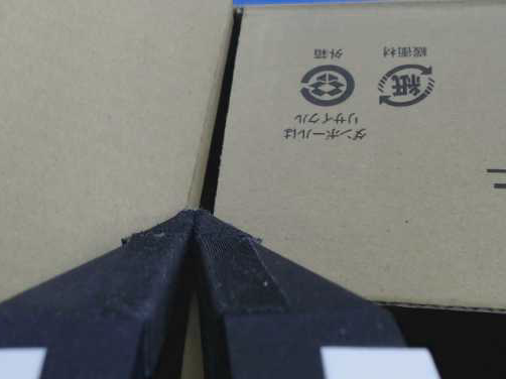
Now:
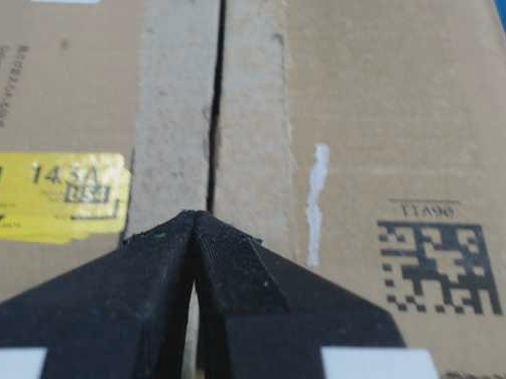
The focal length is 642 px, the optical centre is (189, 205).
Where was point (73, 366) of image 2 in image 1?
on the gripper
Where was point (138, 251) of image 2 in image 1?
on the gripper
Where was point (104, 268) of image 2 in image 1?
on the gripper
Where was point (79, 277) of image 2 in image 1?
on the gripper
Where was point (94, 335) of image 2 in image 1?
on the gripper
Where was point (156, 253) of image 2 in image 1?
on the gripper
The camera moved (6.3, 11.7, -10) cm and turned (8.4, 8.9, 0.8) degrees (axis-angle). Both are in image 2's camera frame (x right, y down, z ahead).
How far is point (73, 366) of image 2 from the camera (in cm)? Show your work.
Match in image 1: it moves with the camera, so can't triangulate
Depth by eye ≈ 6.9 cm
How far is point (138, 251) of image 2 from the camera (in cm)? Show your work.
Match in image 1: it moves with the camera, so can't triangulate
Depth by eye ≈ 11.3 cm
